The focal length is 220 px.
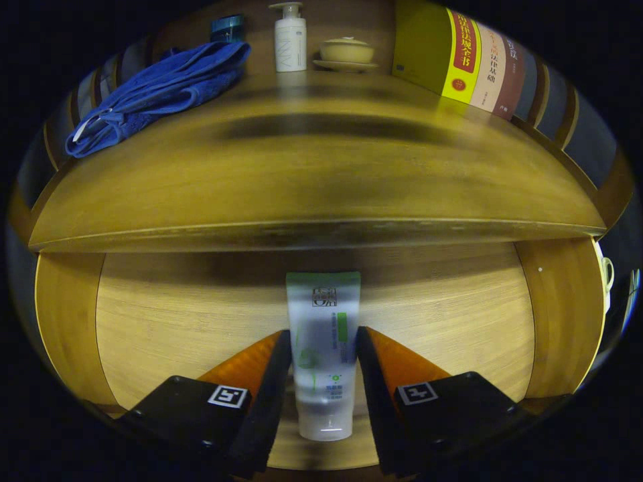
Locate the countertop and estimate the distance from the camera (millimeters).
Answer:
(305, 174), 73 millimeters

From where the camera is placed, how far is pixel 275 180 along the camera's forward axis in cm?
7.1

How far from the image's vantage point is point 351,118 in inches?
3.67

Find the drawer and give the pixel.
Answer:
(439, 321)

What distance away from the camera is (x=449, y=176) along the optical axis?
7.5cm

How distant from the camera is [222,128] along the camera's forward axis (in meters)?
0.090

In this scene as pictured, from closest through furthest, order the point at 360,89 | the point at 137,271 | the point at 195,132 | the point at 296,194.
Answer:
the point at 296,194 → the point at 195,132 → the point at 360,89 → the point at 137,271

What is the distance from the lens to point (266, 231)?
66 millimetres

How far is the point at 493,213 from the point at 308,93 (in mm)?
132

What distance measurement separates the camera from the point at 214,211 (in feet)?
0.215

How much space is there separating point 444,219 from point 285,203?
0.173 feet

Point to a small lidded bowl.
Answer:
[346, 52]

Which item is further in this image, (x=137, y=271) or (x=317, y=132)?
(x=137, y=271)

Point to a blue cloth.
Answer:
(158, 90)

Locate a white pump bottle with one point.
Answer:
[290, 40]

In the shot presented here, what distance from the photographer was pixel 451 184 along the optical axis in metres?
0.073

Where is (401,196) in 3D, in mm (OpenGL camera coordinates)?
(27, 17, -69)

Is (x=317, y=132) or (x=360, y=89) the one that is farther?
(x=360, y=89)

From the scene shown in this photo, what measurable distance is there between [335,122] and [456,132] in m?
0.073

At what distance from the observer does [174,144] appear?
86mm

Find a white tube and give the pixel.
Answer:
[324,348]

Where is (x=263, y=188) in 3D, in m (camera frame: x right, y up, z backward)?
(-0.019, 0.020, -0.070)

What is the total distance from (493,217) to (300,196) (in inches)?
2.97
